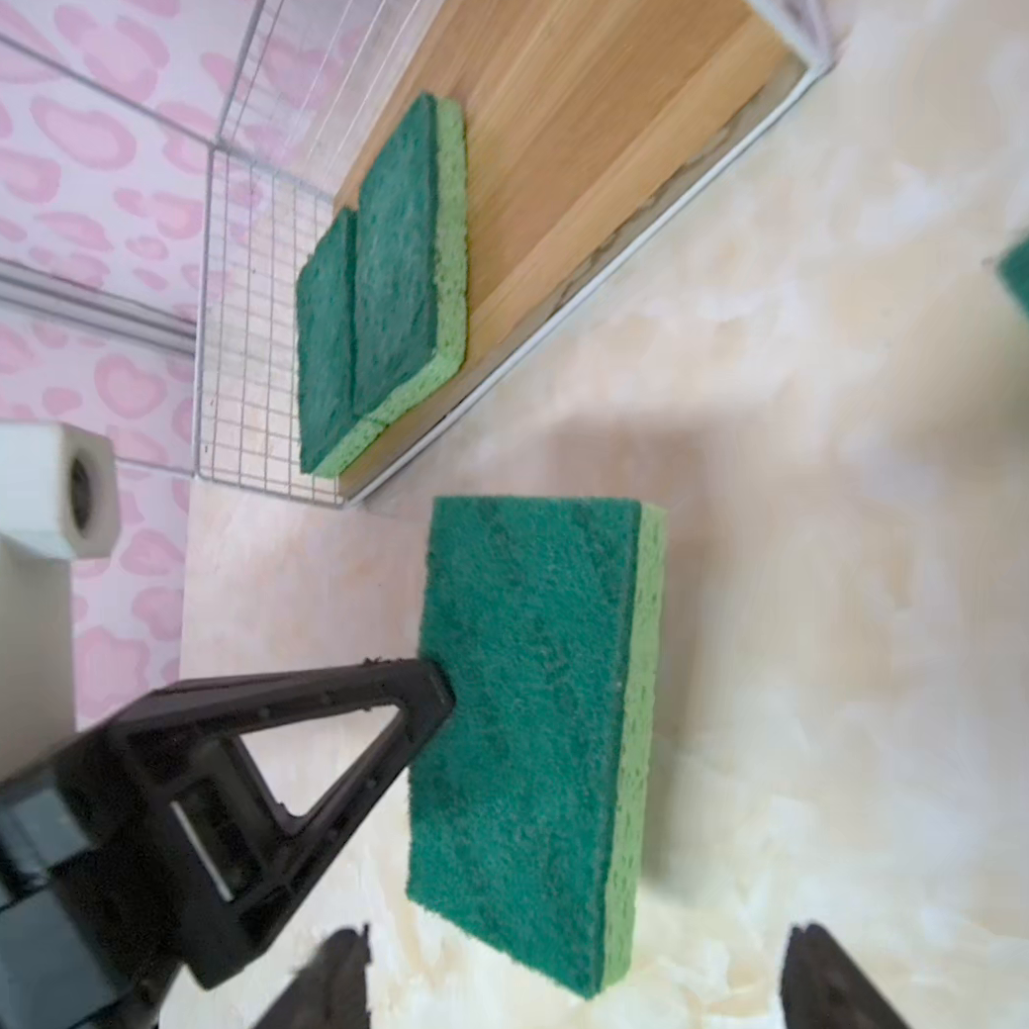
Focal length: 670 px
How long is the green sponge at 540,572 at its longest point, in millimetres? Answer in JSON.
Answer: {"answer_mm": 112}
Need depth of the green sponge at 540,572 from the camera. Answer in millimetres. Answer in JSON.
Answer: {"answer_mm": 171}
